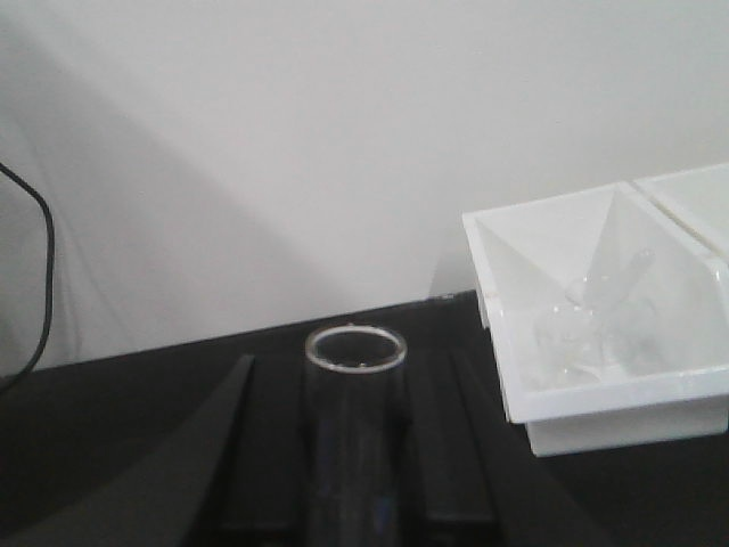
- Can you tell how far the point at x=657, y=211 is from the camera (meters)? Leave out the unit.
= 0.464
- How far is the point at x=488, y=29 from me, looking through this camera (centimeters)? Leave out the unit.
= 54.0
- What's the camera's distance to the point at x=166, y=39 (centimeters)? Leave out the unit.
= 57.5
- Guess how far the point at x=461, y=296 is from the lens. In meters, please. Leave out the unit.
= 0.645
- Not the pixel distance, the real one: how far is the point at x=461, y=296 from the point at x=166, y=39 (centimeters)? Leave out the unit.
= 41.9
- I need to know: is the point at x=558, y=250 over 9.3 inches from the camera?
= Yes.
